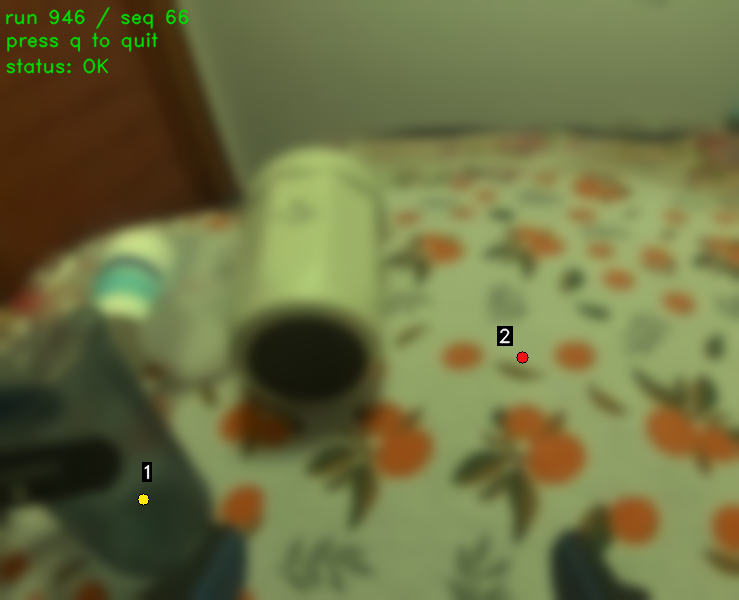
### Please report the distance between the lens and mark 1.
0.16 m

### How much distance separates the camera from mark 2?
0.24 m

